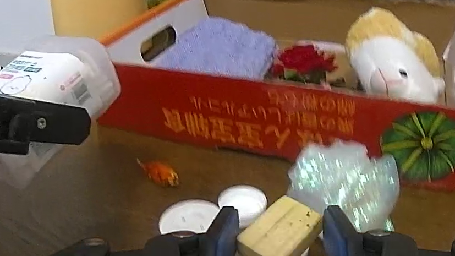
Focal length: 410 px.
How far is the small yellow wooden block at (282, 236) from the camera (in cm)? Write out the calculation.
Actual span ≈ 2.0 cm
Edge pixels: (259, 216), (302, 252)
Apparent span = √((302 − 259)² + (252 − 216)²) = 56 px
Distance = focal length × actual span ÷ apparent span = 410 × 2.0 ÷ 56 = 14.6 cm
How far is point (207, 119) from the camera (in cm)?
30.6
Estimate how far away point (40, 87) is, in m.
0.17
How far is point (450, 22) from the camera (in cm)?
41.9
